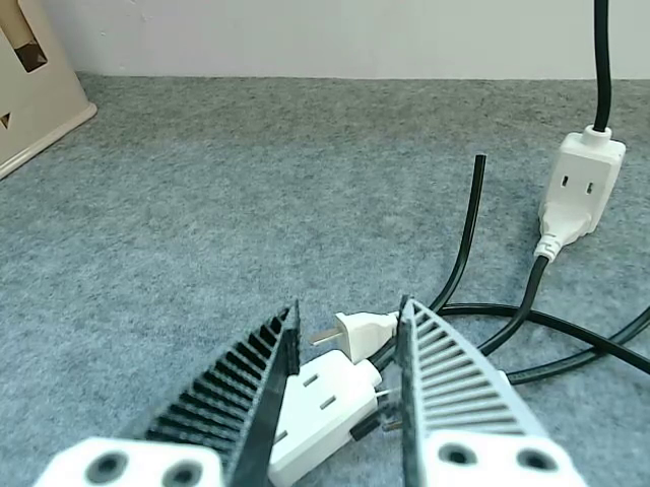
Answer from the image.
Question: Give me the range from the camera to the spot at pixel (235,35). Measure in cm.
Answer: Looks like 40.3 cm.

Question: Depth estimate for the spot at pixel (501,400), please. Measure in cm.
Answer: It's 9.1 cm away.

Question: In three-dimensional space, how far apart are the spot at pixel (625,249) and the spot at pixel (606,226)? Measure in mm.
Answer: Just about 18 mm.

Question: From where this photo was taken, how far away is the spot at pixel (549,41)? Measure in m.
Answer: The camera is 0.350 m from the spot at pixel (549,41).

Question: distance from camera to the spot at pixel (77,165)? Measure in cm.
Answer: The depth is 35.5 cm.

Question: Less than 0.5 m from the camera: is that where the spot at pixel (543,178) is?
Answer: yes

